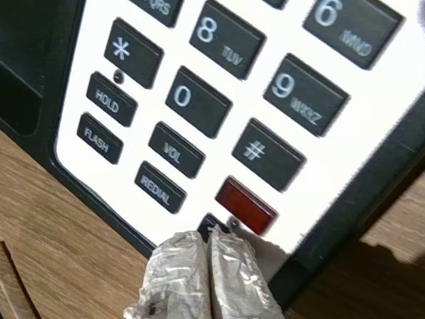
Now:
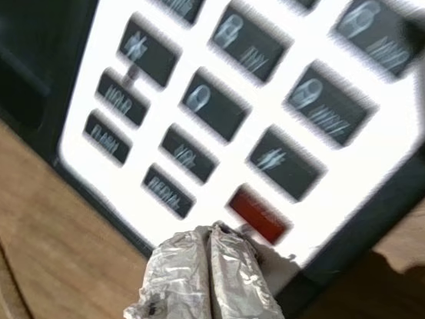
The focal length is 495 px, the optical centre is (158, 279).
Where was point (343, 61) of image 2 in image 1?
[313, 54]
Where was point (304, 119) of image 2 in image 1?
[282, 111]
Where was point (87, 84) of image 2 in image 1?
[77, 88]
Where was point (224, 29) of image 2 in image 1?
[200, 30]
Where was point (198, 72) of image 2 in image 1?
[180, 71]
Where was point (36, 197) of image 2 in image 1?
[37, 200]
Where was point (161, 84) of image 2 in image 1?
[146, 85]
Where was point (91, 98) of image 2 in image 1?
[81, 100]
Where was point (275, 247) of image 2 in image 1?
[263, 237]
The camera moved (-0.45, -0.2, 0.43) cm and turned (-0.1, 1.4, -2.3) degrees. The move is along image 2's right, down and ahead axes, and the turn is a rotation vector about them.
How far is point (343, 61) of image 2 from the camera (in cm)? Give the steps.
In image 1: (313, 54)
Lens distortion: small
With the camera's turn undone = (313, 54) rotated by (0.1, -1.4, 2.3) degrees = (309, 61)
Disparity in x = 309 − 343 = -34 px
Pixels from centre = 309 − 158 = 151 px
Depth = (focal length × move right − pixels from centre × move ahead) ÷ disparity = (495 × (-0.45) − 151 × 0.43) ÷ (-34) = (-222.75 − 64.93) ÷ (-34) = -287.68 ÷ (-34) = 8.5 cm
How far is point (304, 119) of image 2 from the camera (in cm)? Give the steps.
In image 1: (282, 111)
Lens distortion: small
With the camera's turn undone = (282, 111) rotated by (0.1, -1.4, 2.3) degrees = (276, 116)
Disparity in x = 276 − 304 = -28 px
Pixels from centre = 276 − 158 = 118 px
Depth = (focal length × move right − pixels from centre × move ahead) ÷ disparity = (495 × (-0.45) − 118 × 0.43) ÷ (-28) = (-222.75 − 50.74) ÷ (-28) = -273.49 ÷ (-28) = 9.8 cm
